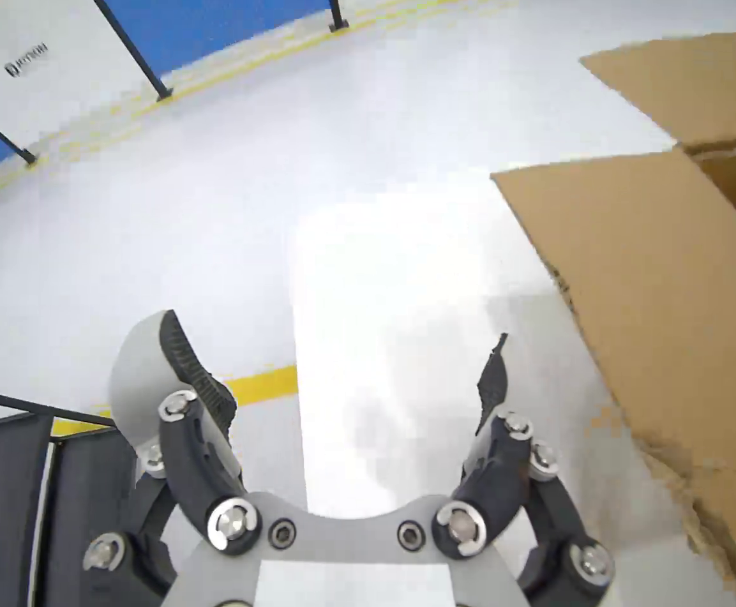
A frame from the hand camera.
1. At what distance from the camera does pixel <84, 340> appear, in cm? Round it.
120 centimeters
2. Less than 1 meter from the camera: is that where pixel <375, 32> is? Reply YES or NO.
NO
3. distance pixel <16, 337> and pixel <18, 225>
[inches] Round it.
40 inches
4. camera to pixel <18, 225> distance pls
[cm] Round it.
172 centimeters
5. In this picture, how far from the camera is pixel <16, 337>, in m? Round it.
1.26 meters
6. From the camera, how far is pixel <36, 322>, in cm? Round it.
129 centimeters
